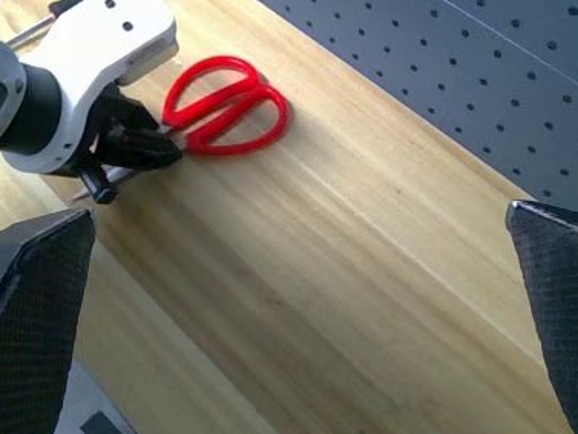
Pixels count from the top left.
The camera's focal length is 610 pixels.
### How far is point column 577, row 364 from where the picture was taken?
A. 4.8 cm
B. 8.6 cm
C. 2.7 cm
B.

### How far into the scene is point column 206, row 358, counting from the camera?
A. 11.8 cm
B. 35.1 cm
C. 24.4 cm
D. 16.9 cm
B.

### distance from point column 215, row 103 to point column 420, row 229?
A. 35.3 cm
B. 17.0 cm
B.

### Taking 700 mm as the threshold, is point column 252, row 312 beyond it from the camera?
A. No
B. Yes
A.

